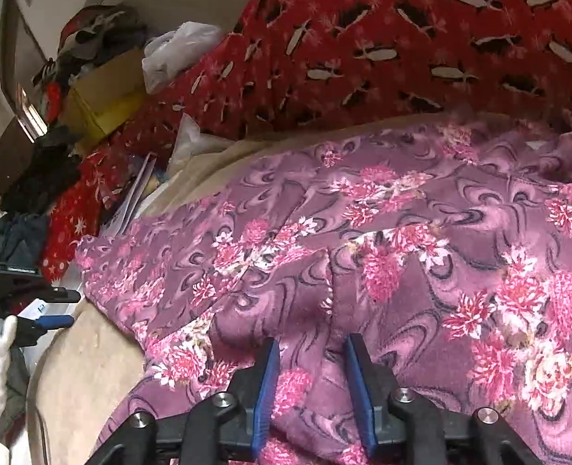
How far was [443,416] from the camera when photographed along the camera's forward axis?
58 millimetres

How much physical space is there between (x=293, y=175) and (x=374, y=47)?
204mm

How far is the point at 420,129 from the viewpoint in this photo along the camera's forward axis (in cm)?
18.8

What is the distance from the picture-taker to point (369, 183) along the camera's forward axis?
175mm

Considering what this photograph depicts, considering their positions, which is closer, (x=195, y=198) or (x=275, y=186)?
(x=275, y=186)

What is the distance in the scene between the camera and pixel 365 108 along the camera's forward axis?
33.3 centimetres

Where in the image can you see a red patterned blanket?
[441,39]

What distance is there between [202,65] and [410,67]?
0.354 m

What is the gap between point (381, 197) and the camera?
0.525 ft

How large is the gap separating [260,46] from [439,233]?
36.5cm

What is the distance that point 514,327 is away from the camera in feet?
0.225

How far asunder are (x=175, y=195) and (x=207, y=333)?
30.9cm

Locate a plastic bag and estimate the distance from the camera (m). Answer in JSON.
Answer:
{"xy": [175, 49], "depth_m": 0.435}

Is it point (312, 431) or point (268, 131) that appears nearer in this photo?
point (312, 431)

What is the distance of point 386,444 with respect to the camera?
54 mm

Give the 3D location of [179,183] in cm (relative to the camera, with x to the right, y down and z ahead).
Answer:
(-16.8, -8.0, 41.9)

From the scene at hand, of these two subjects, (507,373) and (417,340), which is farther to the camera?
(417,340)

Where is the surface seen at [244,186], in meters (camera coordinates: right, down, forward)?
(-0.037, -0.041, 0.246)

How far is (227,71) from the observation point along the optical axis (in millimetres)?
395
